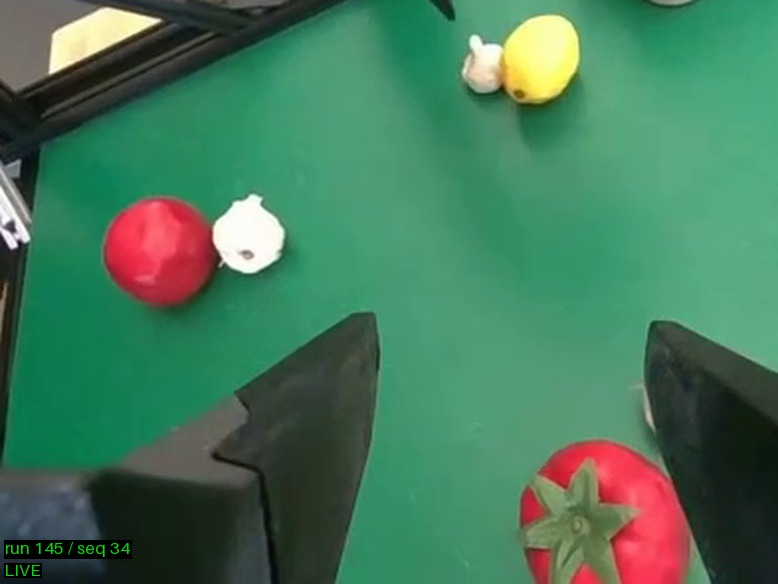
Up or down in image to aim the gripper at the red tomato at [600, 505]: Down.
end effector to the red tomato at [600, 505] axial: 9 centimeters.
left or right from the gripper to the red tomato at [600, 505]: Right.
